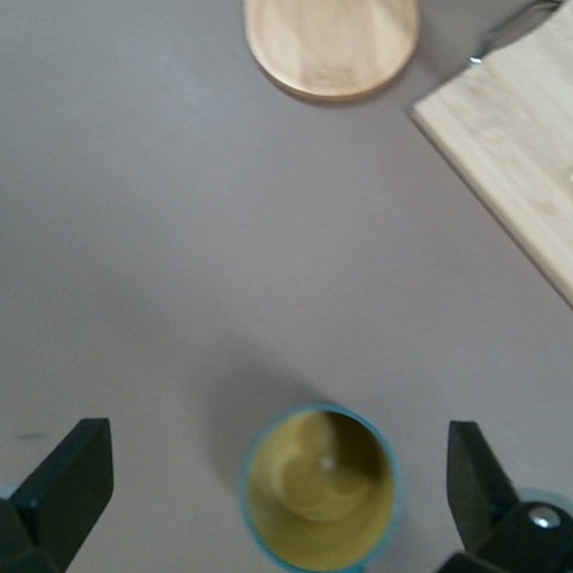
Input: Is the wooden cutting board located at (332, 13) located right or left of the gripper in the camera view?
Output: right
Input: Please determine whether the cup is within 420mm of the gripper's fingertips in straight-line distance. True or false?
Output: True
